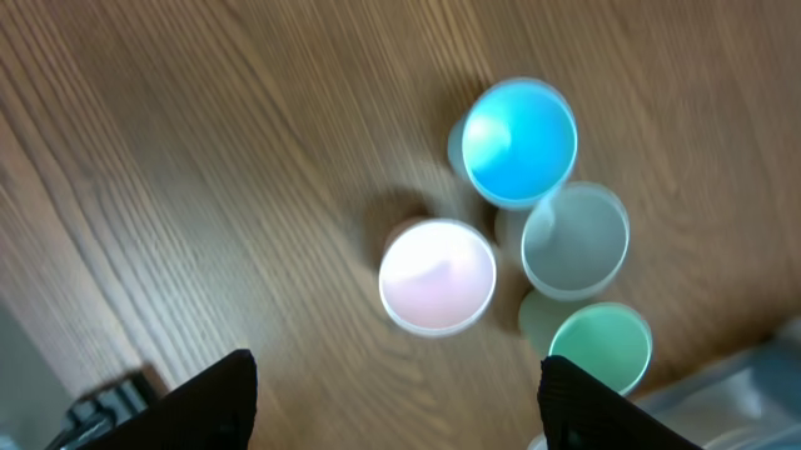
If objects in the photo were listed from top to bottom, which of the pale blue cup seen at <513, 139> or the green cup seen at <596, 333> would come later? -> the green cup
Is a rightward sweep from the image centre the one that risks meeting the green cup seen at <596, 333>? -> yes
Would a rule saying the gripper must be to the right of the green cup seen at <596, 333>, in the camera's view, be satisfied? -> no
